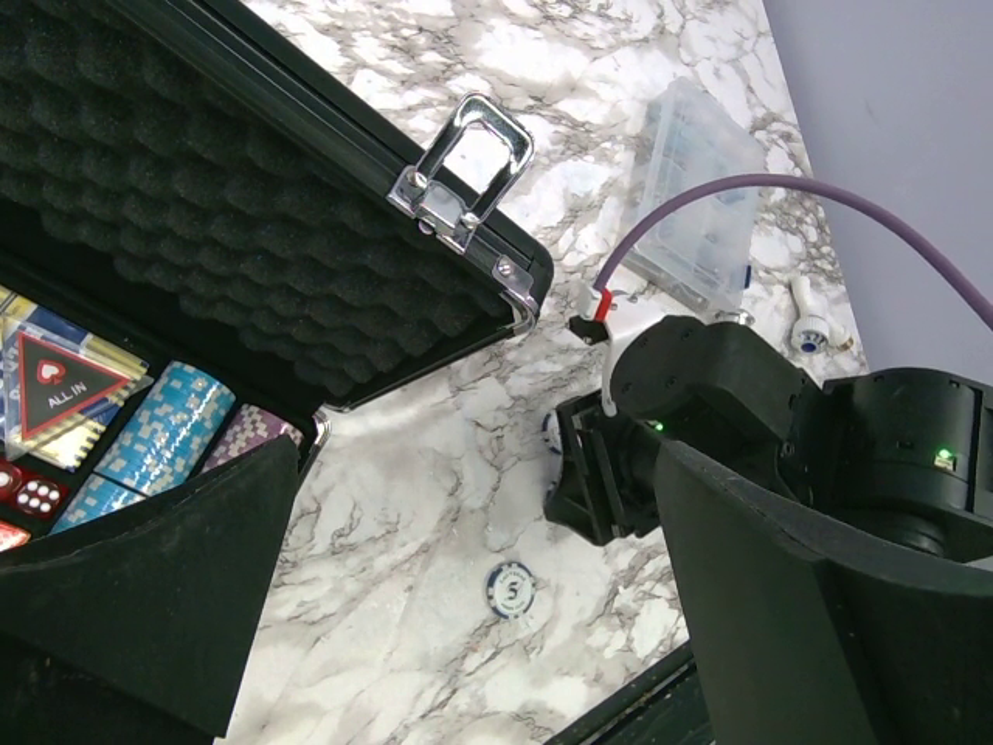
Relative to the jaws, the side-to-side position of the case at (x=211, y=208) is 10.7 cm left.
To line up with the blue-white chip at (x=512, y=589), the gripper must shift right.
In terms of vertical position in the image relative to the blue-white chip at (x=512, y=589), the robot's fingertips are further up.
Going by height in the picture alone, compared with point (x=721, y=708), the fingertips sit higher.
